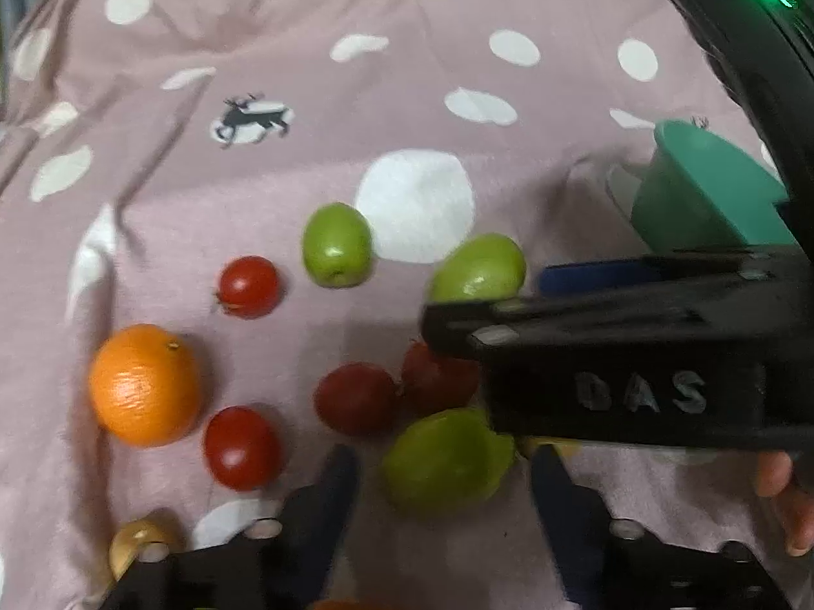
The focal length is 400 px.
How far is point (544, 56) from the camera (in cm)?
40.4
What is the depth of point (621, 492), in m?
0.15
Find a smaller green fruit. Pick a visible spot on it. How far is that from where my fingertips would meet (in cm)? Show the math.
Where the fingertips would meet: pixel (444, 453), depth ~ 13.1 cm
Smaller green fruit: pixel (449, 460), depth ~ 11.8 cm
Forward = object depth - fingertip depth = 11.8 - 13.1 = -1.3 cm
Right of the fingertips ~ 0.2 cm
Down from the fingertips ~ -0.1 cm
Distance = sqrt(forward**2 + right**2 + down**2) = sqrt((-1.3)**2 + 0.2**2 + (-0.1)**2) = 1.3 cm
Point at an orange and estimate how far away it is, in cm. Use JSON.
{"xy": [144, 378], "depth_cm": 10.4}
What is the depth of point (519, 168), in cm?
22.0
